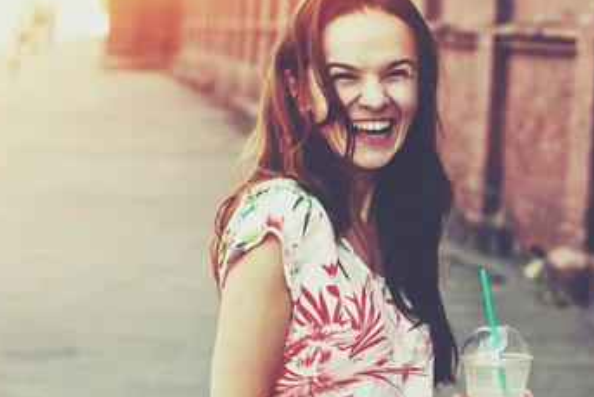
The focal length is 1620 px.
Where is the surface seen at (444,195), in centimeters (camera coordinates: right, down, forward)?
(23, -1, 258)

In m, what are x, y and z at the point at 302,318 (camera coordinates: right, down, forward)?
(0.01, 0.17, 2.25)

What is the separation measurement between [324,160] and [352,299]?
0.21m

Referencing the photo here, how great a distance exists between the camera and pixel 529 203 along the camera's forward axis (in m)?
12.8

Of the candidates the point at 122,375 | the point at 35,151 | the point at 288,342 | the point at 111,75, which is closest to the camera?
the point at 288,342

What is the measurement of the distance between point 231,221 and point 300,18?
32 cm

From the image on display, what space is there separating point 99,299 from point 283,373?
8143 millimetres

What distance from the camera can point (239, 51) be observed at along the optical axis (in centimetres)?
3487

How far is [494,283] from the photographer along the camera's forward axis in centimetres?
1202

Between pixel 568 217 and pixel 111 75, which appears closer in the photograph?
pixel 568 217

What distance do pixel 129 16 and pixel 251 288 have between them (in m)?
49.7

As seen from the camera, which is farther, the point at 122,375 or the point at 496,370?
the point at 122,375

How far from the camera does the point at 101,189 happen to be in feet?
55.5

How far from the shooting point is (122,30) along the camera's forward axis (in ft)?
168

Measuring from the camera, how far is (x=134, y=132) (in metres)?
25.4

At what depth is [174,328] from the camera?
9.48 meters

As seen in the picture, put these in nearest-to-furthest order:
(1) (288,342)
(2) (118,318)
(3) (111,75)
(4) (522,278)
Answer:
(1) (288,342), (2) (118,318), (4) (522,278), (3) (111,75)

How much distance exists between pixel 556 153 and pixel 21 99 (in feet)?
73.2

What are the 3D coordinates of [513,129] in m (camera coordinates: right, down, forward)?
(1.80, -0.58, 13.43)

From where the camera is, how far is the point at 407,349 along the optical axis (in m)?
2.44

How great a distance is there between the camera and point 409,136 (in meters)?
2.52

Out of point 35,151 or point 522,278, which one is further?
point 35,151

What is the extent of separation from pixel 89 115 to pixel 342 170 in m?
27.0
